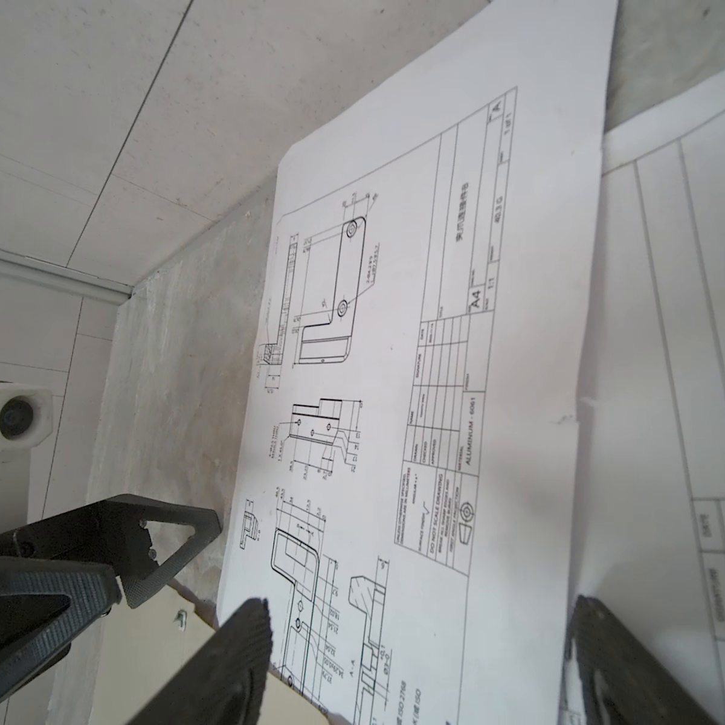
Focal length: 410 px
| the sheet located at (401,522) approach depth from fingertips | 0.05 m |
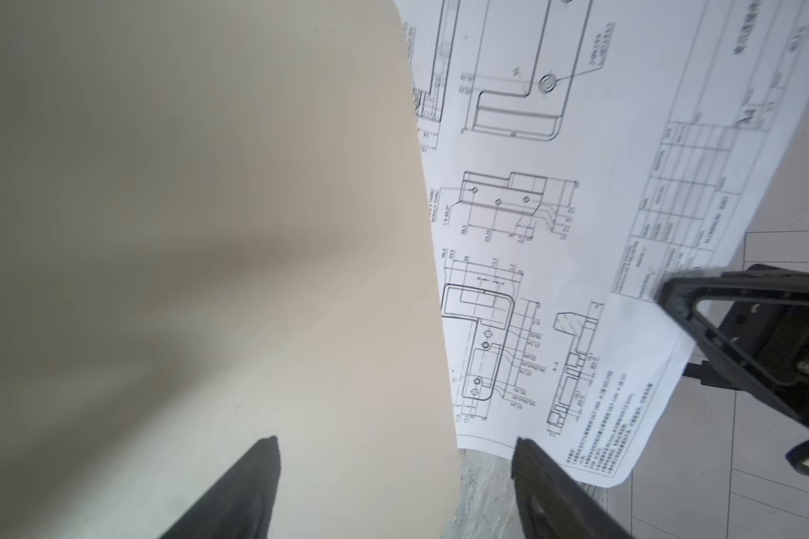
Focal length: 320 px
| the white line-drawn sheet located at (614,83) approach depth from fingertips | 0.12 m |
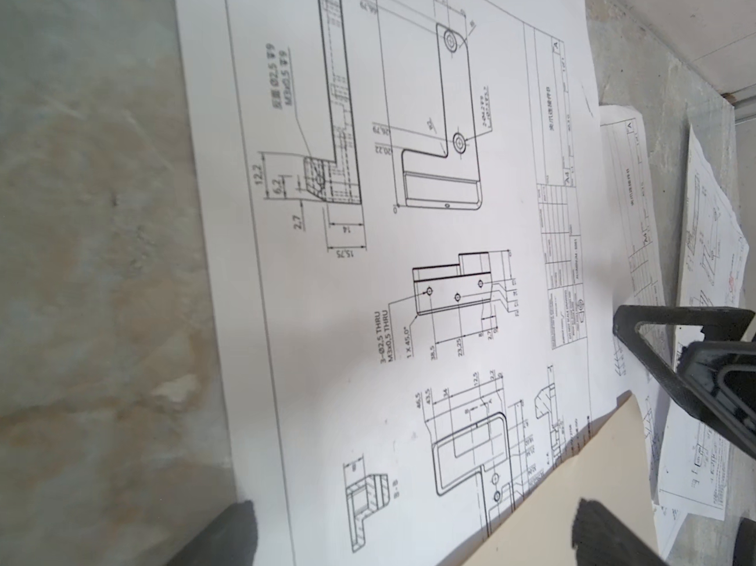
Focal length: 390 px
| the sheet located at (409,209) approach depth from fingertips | 0.07 m |
